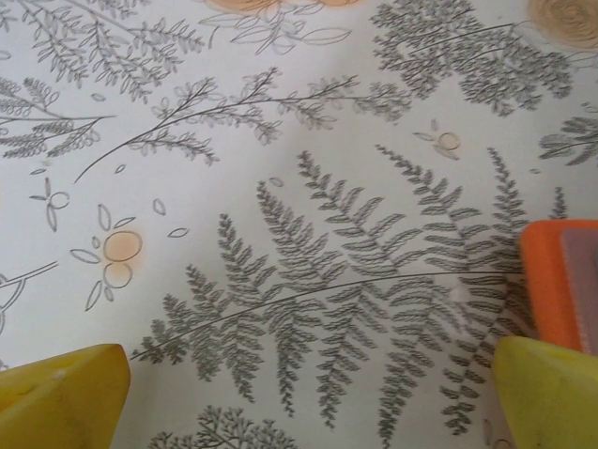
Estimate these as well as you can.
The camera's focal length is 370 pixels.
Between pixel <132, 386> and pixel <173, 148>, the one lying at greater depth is pixel <173, 148>.
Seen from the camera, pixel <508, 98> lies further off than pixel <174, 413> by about 0.03 metres.
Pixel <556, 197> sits 0.13 metres from the camera.
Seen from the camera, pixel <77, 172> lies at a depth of 0.14 metres.
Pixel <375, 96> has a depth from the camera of 0.15 metres.
